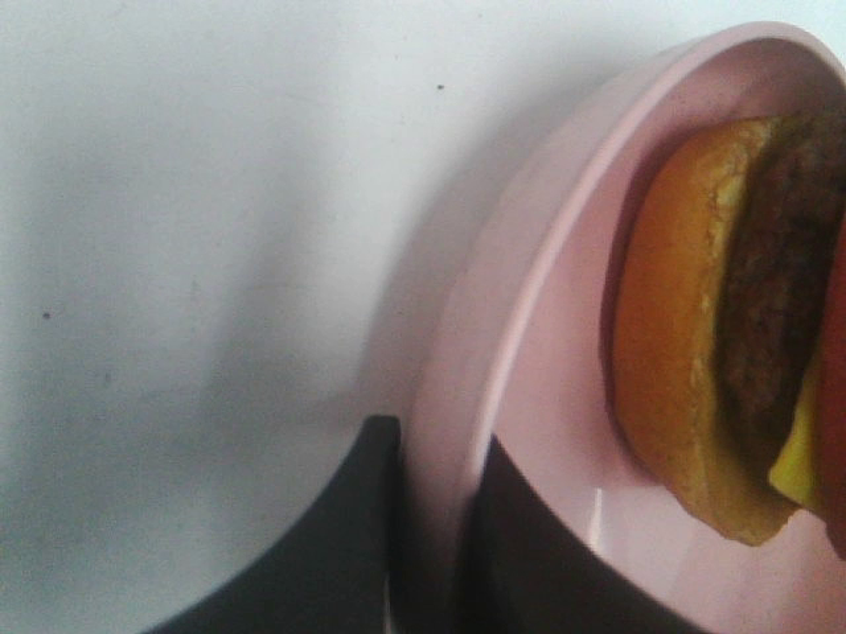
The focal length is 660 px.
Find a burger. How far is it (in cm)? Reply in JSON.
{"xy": [730, 340], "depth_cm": 12.7}
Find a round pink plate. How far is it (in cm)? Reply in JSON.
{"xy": [776, 591], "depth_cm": 18.8}
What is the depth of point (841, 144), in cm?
12.7
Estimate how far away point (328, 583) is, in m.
0.07
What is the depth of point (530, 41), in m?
0.16
